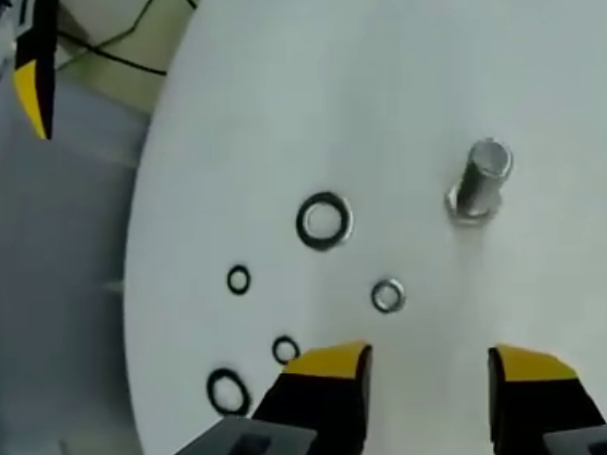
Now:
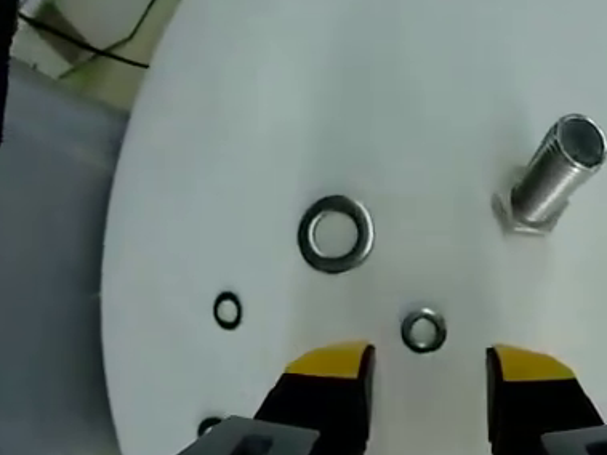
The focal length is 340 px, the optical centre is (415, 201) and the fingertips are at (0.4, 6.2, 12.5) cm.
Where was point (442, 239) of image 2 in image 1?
[405, 227]
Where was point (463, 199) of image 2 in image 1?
[423, 196]
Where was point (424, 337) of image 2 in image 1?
[388, 300]
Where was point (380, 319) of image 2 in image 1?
[356, 288]
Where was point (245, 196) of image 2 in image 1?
[254, 190]
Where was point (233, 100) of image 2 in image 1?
[243, 112]
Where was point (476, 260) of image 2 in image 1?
[429, 243]
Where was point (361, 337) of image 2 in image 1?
[351, 323]
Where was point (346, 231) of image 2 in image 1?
[333, 219]
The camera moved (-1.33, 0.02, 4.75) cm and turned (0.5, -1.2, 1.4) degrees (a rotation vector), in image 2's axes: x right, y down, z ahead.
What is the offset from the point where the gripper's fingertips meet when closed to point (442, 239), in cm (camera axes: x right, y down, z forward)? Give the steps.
Match in image 1: (405, 227)
Lens distortion: small
Without the rotation = (405, 227) rotated by (-0.5, 1.2, -1.4) degrees = (413, 230)
Shift in x = 413 - 442 = -29 px
Pixels from centre = 413 - 415 = -2 px
Depth = (focal length * move right - pixels from centre * move ahead) / shift = (340 * (-1.33) - (-2) * 4.75) / (-29) = (-452.2 - (-9.5)) / (-29) = -442.7 / (-29) = 15.3 cm
Right of the camera = (x - centre x) * depth / focal length = (442 - 415) * 15.3 / 340 = 1.2 cm
Down from the camera = (y - centre y) * depth / focal length = (239 - 201) * 15.3 / 340 = 1.7 cm
Offset = (right, down, depth) - fingertips = (1.2, 1.7, 15.3) - (0.4, 6.2, 12.5) = (0.8, -4.5, 2.8) cm
Between the fingers? no
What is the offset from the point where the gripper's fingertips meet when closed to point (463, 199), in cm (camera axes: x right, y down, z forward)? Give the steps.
Match in image 1: (423, 196)
Lens distortion: small
Without the rotation = (423, 196) rotated by (-0.5, 1.2, -1.4) degrees = (430, 199)
Shift in x = 430 - 463 = -33 px
Pixels from centre = 430 - 415 = 15 px
Depth = (focal length * move right - pixels from centre * move ahead) / shift = (340 * (-1.33) - 15 * 4.75) / (-33) = (-452.2 - 71.25) / (-33) = -523.45 / (-33) = 15.9 cm
Right of the camera = (x - centre x) * depth / focal length = (463 - 415) * 15.9 / 340 = 2.2 cm
Down from the camera = (y - centre y) * depth / focal length = (199 - 201) * 15.9 / 340 = -0.1 cm
Offset = (right, down, depth) - fingertips = (2.2, -0.1, 15.9) - (0.4, 6.2, 12.5) = (1.8, -6.3, 3.4) cm
Between the fingers? no
